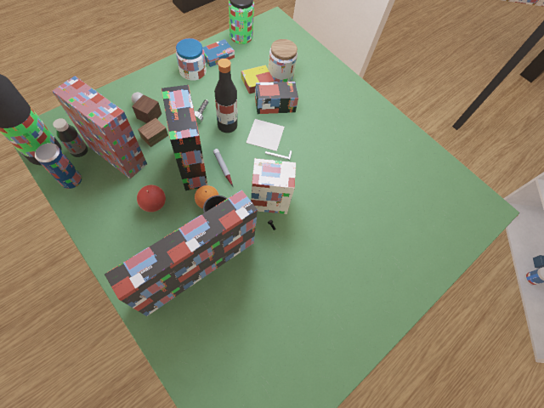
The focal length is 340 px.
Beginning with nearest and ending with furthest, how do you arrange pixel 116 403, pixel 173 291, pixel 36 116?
pixel 173 291 < pixel 36 116 < pixel 116 403

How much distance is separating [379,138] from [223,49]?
58.7cm

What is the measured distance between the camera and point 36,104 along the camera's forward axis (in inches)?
78.96

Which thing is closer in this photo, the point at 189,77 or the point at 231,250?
the point at 231,250

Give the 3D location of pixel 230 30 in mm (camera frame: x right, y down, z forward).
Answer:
(-139, -587, 1153)

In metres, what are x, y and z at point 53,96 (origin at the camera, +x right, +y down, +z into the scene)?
(-1.309, -0.643, 2.040)

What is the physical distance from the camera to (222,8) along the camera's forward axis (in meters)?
2.53

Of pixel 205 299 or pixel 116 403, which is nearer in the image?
pixel 205 299

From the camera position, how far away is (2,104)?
2.385 ft

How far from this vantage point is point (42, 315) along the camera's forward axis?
1.51 metres

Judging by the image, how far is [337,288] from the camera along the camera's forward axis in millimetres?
836

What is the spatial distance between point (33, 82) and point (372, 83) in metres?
2.15

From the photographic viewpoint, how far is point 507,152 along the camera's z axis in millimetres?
2146

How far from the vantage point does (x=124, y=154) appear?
2.752ft

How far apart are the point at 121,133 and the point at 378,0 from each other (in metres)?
1.44

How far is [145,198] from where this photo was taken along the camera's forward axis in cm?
83.2

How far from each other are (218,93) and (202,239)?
42.4 cm

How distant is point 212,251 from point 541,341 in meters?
1.78

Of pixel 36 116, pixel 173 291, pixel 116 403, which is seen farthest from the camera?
pixel 116 403

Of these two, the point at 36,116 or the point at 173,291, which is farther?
the point at 36,116

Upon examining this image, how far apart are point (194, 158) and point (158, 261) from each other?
0.27 m

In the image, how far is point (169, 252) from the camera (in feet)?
2.08

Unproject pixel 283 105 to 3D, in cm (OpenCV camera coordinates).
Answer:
(3.5, -29.8, 103.6)
